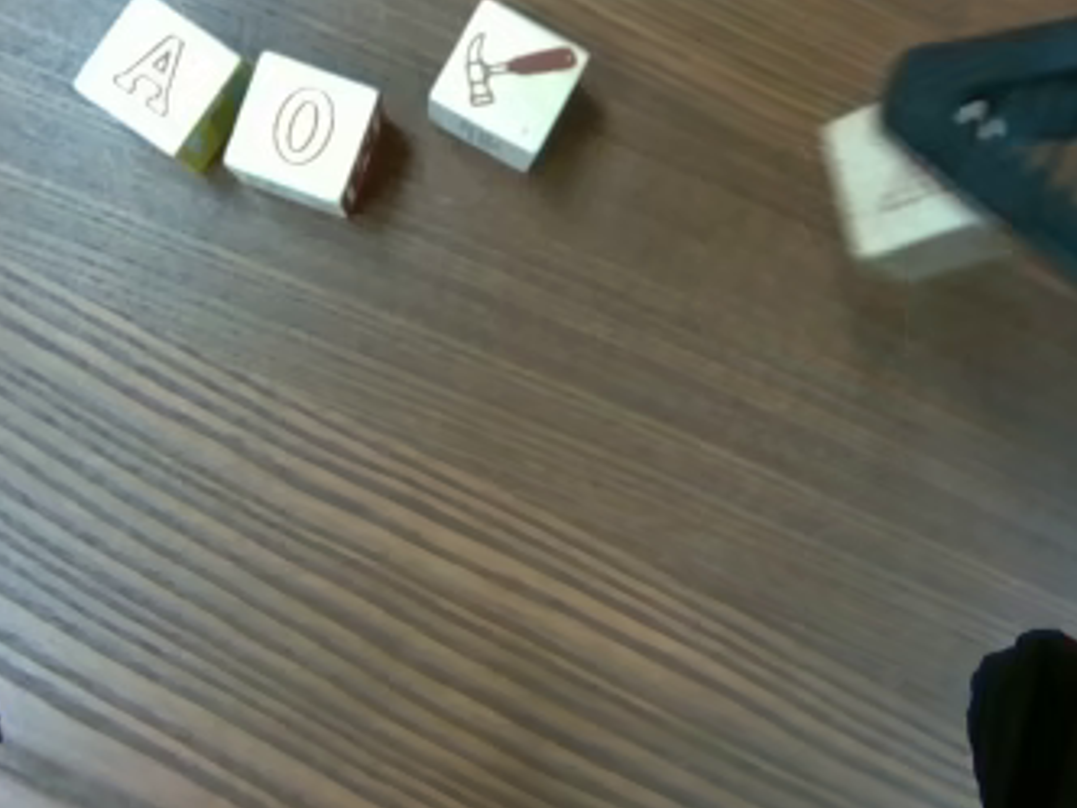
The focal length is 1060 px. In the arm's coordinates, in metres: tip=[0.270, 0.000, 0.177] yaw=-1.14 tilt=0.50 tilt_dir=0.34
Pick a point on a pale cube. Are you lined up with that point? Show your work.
Pale cube: at (517, 66)
Where the gripper would land: (453, 471)
Offset right in the image ≈ 0.014 m
Offset up in the image ≈ 0.102 m
Image right, in the arm's axes = (cos(yaw), sin(yaw)) = (cos(-1.14), sin(-1.14)) = (0.418, -0.909)
Image up, in the arm's axes = (-sin(yaw), cos(yaw)) = (0.909, 0.418)
Move = offset right × image right + offset up × image up = 0.014 × (0.418, -0.909) + 0.102 × (0.909, 0.418) = (0.099, 0.030) m
Target = tip + move = (0.270, 0.000) + (0.099, 0.030) = (0.369, 0.030) m
Length of the move = √(0.099² + 0.030²) = 0.103 m
Lined up (within 0.02 m)? 0.103 ≥ 0.02, so no
